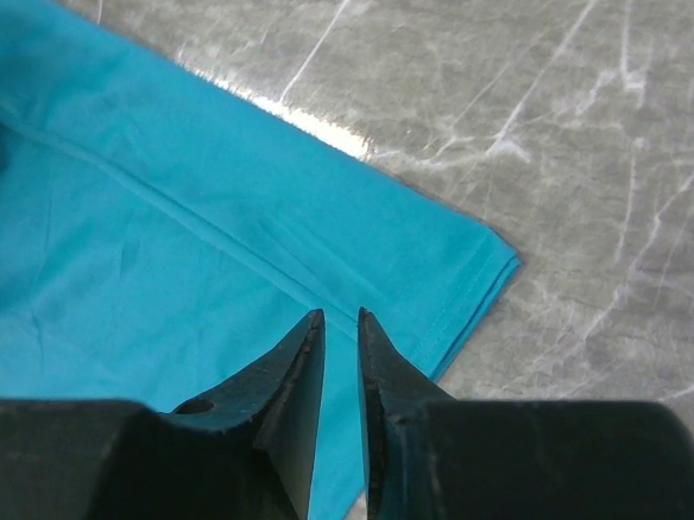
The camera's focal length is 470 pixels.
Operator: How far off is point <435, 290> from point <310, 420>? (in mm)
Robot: About 177 mm
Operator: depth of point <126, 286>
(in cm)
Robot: About 32.7 cm
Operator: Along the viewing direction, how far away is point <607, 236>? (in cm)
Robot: About 25.0 cm
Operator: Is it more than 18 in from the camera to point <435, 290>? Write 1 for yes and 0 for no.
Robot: 0
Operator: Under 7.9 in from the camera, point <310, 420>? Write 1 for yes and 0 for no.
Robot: 1
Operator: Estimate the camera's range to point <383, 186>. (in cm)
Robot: About 27.6 cm
